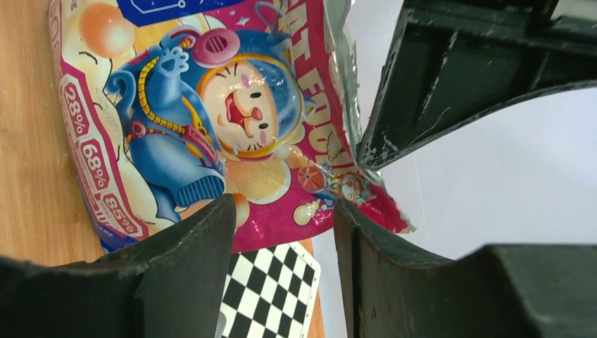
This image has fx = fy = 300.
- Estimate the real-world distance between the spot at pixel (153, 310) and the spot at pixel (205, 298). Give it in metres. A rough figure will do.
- ~0.04 m
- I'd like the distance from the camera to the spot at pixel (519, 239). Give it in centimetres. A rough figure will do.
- ~49 cm
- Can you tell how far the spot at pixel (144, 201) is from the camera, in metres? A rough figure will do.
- ~0.24 m
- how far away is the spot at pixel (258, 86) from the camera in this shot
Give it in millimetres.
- ~218 mm
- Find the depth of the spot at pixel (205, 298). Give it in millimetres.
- ~101 mm
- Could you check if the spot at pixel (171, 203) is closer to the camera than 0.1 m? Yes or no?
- no
